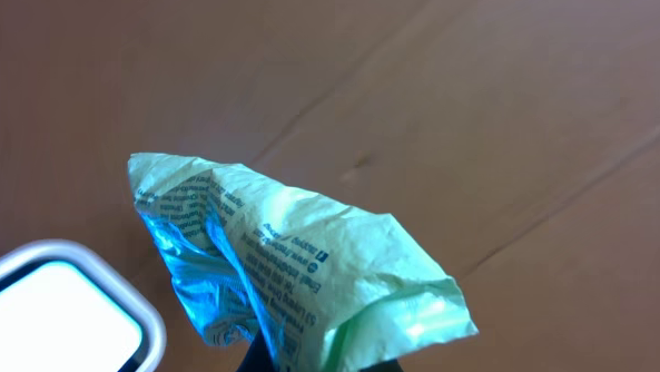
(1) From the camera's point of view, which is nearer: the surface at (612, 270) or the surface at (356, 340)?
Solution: the surface at (356, 340)
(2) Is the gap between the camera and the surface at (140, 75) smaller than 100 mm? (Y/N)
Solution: N
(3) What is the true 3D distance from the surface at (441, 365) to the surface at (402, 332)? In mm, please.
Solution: 207 mm
